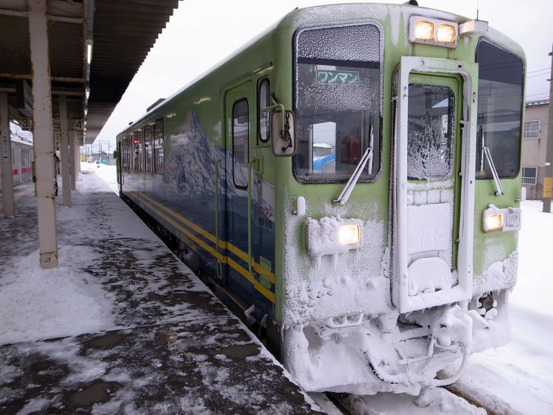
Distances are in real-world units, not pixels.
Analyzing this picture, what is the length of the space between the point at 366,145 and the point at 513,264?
1974 mm

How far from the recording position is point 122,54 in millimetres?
9406

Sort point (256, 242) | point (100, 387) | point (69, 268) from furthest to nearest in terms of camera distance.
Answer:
point (69, 268)
point (256, 242)
point (100, 387)

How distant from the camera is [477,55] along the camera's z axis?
3771 mm

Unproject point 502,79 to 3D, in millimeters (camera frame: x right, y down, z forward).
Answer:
(2010, -1132, 4012)

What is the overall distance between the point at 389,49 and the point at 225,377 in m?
2.72

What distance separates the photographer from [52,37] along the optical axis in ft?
26.9

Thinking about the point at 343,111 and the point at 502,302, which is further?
the point at 502,302

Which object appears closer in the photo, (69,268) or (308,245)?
(308,245)

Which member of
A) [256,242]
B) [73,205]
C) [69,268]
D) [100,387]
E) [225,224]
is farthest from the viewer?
[73,205]

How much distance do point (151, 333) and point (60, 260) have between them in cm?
330

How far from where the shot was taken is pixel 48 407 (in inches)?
113

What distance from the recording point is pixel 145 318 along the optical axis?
4406 mm

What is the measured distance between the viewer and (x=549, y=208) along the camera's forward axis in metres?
15.6

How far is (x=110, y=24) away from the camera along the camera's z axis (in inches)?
298

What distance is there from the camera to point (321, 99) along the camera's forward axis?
333 cm

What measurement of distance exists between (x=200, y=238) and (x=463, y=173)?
10.7 ft

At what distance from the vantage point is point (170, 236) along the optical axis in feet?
28.2

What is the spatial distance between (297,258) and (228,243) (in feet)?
4.96

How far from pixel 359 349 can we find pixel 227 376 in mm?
1056

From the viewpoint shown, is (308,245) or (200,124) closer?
(308,245)

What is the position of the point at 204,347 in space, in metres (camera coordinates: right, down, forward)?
(-0.59, 1.15, 3.72)

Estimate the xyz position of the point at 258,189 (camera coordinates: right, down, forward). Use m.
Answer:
(-0.14, -0.14, 3.70)
